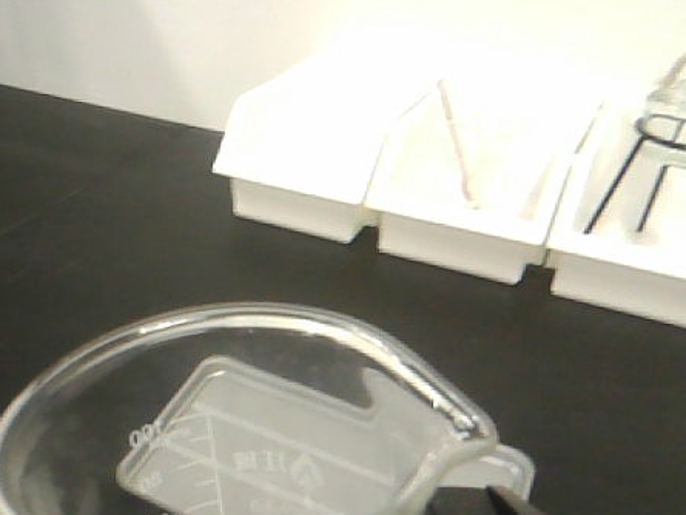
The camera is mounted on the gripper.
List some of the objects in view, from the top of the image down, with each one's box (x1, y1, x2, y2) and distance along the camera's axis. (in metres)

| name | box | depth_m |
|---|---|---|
| white plastic tray | [213, 43, 432, 242] | 0.856 |
| white plastic tray | [367, 66, 598, 284] | 0.775 |

